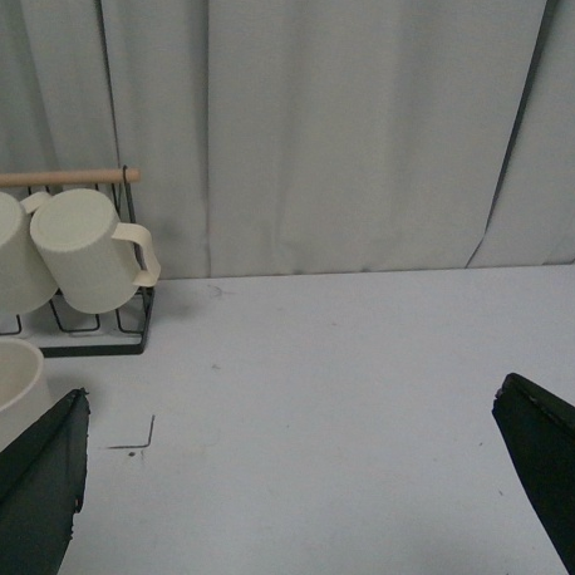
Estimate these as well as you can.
**Question:** The cup at (82, 239) less wide than 3 centimeters? Return a boolean.
**Answer:** False

**Question:** what is distance of the cup at (82, 239) to the camera
**Answer:** The cup at (82, 239) sits about 42.3 centimeters away.

**Question:** Compute the real length of the cup at (82, 239).
**Answer:** My estimate is 11.7 centimeters.

